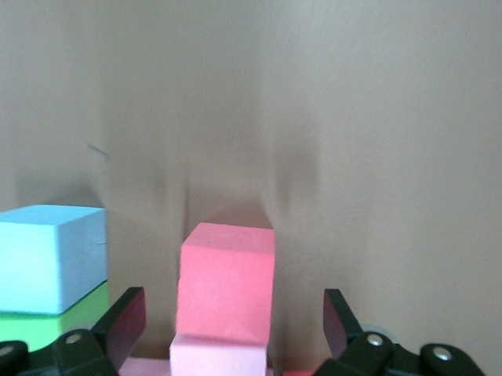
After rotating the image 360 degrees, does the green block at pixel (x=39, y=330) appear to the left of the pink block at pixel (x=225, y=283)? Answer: yes
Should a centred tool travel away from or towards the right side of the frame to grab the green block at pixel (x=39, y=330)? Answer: away from
